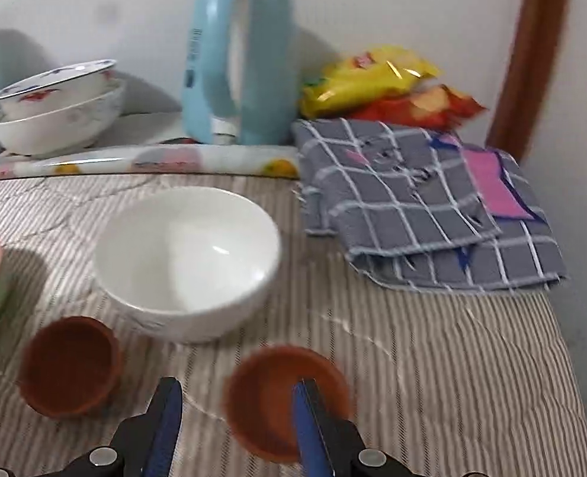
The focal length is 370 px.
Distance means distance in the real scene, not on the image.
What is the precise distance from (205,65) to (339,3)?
0.272m

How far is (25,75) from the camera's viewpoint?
1.465 feet

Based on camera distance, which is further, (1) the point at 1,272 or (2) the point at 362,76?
(2) the point at 362,76

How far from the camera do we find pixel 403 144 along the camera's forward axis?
355 mm

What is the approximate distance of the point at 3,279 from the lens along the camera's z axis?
22.4 centimetres

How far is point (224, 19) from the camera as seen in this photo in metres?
0.287

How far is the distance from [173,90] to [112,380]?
0.471 metres

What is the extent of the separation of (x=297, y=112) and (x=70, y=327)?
35.2 centimetres

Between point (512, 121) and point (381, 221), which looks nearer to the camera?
point (381, 221)

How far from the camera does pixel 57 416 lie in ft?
0.506

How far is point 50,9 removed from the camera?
1.281 feet

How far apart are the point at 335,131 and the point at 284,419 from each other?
0.891 feet

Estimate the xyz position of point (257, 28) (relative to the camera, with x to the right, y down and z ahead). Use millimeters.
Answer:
(-28, -224, 339)

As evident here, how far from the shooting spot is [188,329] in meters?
0.194

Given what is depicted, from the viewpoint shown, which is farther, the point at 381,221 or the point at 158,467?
the point at 381,221

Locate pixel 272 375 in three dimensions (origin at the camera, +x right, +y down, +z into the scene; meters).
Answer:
(-0.011, 0.081, 0.205)

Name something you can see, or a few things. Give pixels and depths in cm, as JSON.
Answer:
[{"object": "folded grey checked cloth", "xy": [427, 207], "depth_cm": 33.0}, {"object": "striped quilted table cover", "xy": [438, 367], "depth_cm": 24.7}, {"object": "white bowl", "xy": [190, 261], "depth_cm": 26.8}, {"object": "light blue kettle", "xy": [239, 60], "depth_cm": 35.1}]

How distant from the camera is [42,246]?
0.949 feet
